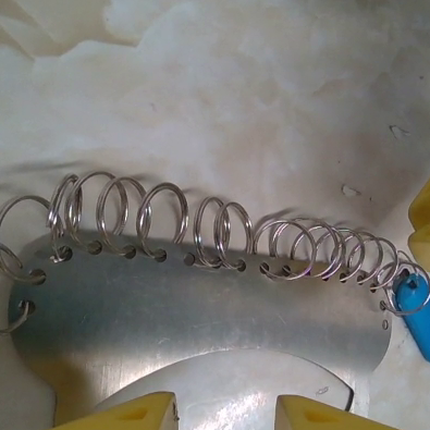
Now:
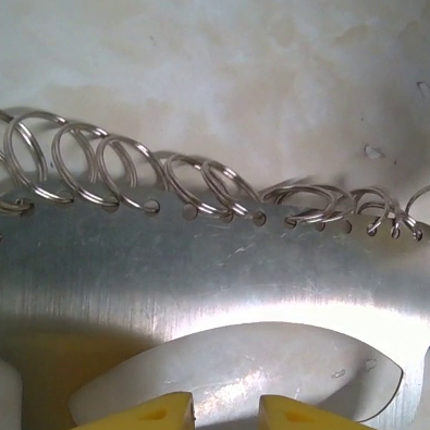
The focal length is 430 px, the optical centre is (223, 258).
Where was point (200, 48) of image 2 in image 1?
[194, 110]
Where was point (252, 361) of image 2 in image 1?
[243, 380]
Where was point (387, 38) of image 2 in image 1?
[360, 89]
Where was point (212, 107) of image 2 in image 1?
[205, 159]
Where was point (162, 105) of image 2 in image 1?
[162, 160]
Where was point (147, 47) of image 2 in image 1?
[148, 112]
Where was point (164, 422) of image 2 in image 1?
on the gripper
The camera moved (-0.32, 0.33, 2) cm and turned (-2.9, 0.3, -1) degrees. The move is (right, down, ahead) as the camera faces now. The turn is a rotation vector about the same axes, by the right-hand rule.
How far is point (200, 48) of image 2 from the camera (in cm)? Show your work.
In image 1: (194, 110)
Lens distortion: small
Without the rotation = (194, 110) rotated by (2.9, -0.3, 1) degrees = (194, 85)
Shift in y = 85 − 48 = 37 px
Pixels from centre = 85 − 258 = -173 px
Depth = (focal length × move down − pixels from centre × move ahead) / shift = (430 × 0.33 − (-173) × 2) / 37 = (141.9 − (-346)) / 37 = 487.9 / 37 = 13.2 cm
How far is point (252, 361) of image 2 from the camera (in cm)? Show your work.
In image 1: (243, 380)
Lens distortion: small
Without the rotation = (243, 380) rotated by (2.9, -0.3, 1) degrees = (239, 357)
Shift in x = 239 − 252 = -13 px
Pixels from centre = 239 − 223 = 16 px
Depth = (focal length × move right − pixels from centre × move ahead) / shift = (430 × (-0.32) − 16 × 2) / (-13) = (-137.6 − 32) / (-13) = -169.6 / (-13) = 13.0 cm
